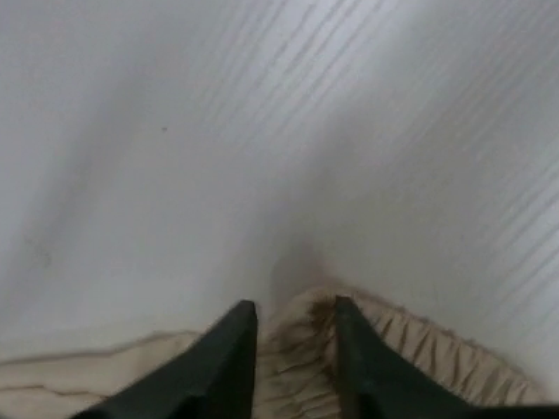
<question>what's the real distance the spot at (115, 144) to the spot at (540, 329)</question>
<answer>roughly 0.135 metres</answer>
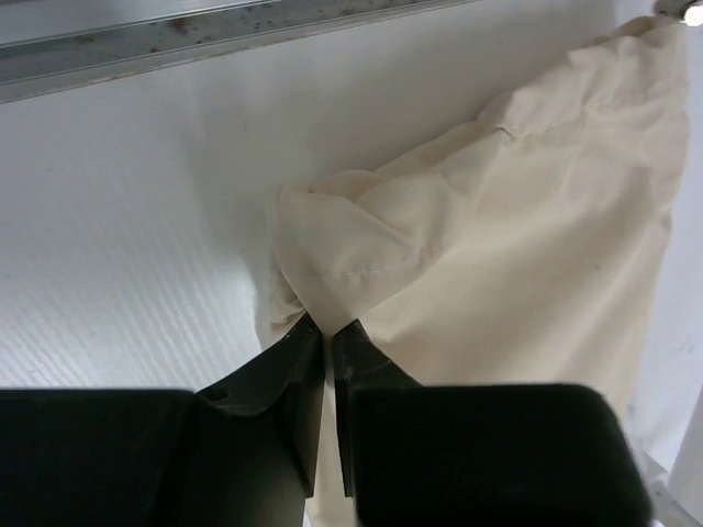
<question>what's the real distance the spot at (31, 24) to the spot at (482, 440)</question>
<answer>roughly 0.150 metres</answer>
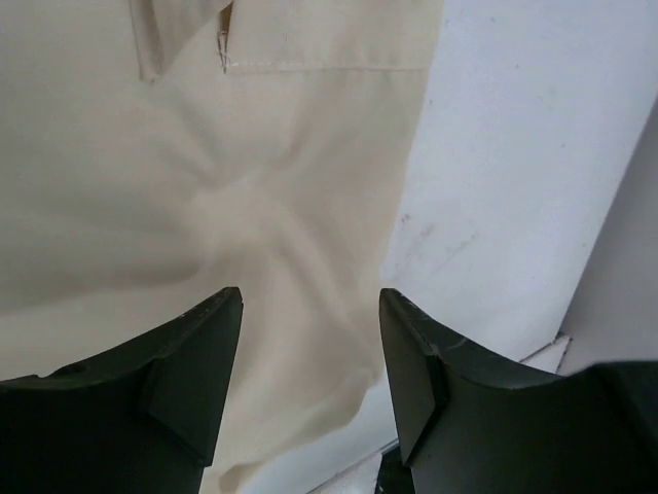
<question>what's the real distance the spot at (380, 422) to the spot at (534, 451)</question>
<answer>roughly 0.378 metres</answer>
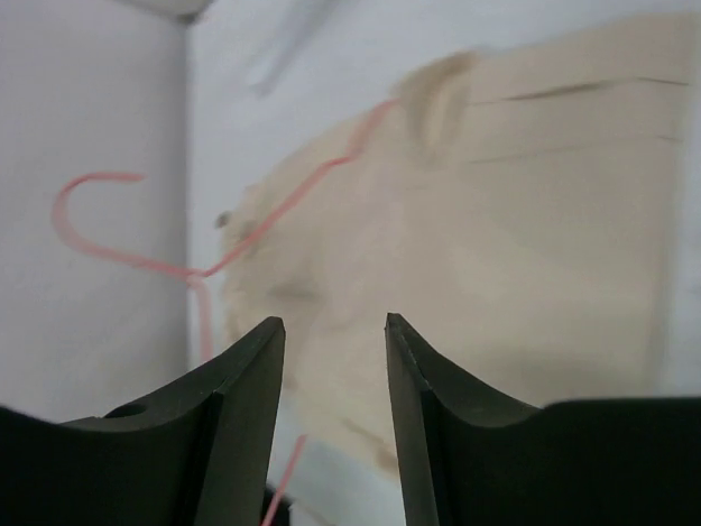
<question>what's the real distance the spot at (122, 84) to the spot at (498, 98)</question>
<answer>roughly 0.705 metres</answer>
